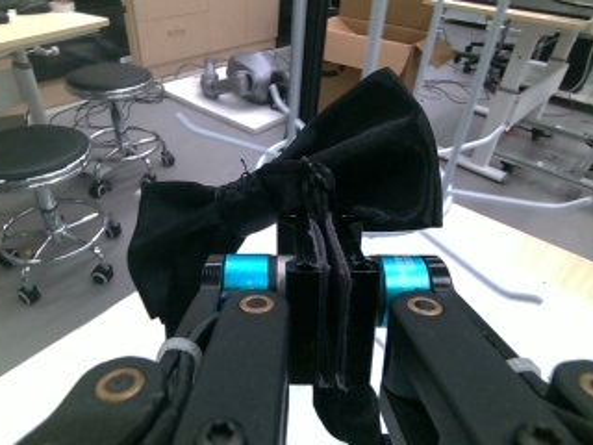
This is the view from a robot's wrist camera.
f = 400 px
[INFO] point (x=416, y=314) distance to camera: 7.2 cm.
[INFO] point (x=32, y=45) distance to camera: 112.5 cm.
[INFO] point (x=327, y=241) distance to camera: 9.5 cm.
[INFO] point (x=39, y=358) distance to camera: 35.2 cm.
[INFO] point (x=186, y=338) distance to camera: 6.9 cm.
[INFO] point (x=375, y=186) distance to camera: 10.9 cm.
